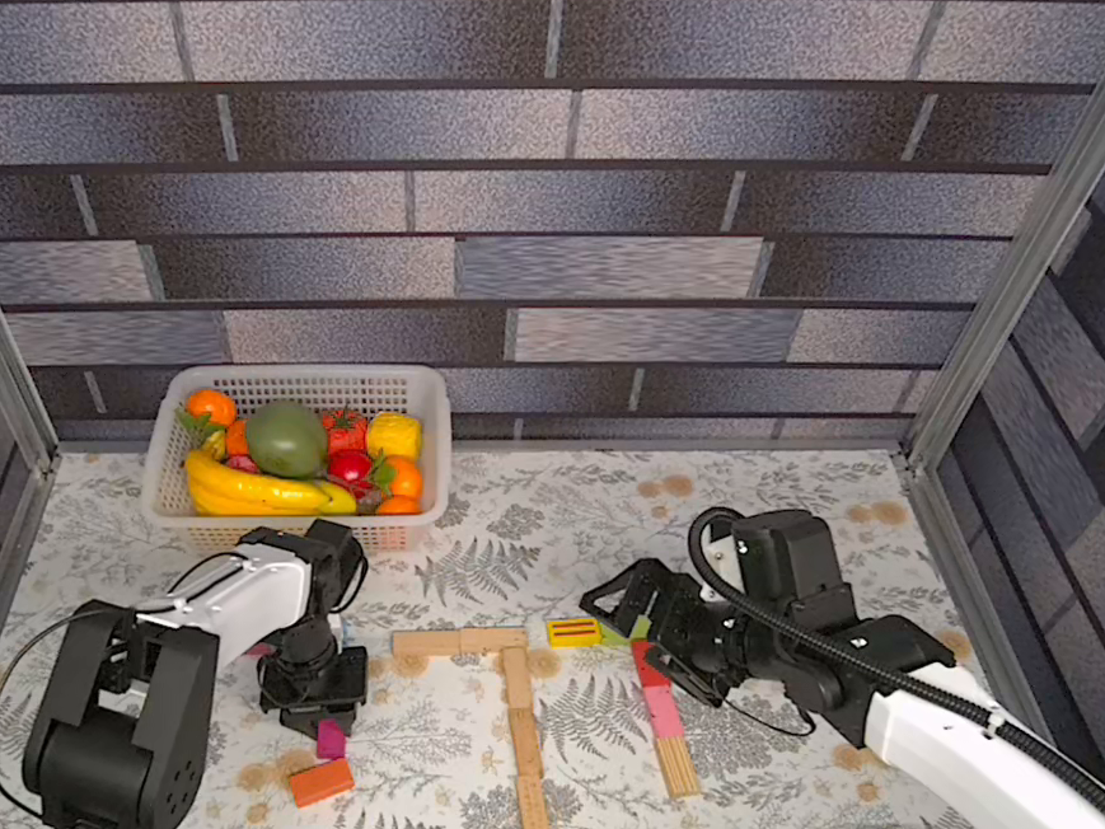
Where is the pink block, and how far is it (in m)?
(661, 703), 0.985 m
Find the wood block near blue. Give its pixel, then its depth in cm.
(516, 664), 101.7 cm
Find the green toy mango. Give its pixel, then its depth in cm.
(288, 440), 110.3 cm
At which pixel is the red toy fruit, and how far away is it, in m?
(351, 434), 1.168 m
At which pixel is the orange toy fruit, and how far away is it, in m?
(216, 404), 1.150 m
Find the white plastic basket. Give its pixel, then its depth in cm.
(422, 390), 117.1 cm
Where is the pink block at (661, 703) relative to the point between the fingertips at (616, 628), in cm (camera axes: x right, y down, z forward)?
7.8, 9.6, 15.1
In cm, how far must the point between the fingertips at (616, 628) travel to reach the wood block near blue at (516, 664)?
20.6
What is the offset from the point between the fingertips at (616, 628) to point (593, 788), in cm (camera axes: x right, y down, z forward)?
-0.4, 17.3, 9.9
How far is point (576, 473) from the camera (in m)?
1.212
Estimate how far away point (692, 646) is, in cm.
73.0
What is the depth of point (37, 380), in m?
1.192
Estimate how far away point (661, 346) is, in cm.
116.5
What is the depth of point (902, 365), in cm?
118.6
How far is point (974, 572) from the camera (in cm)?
116.7
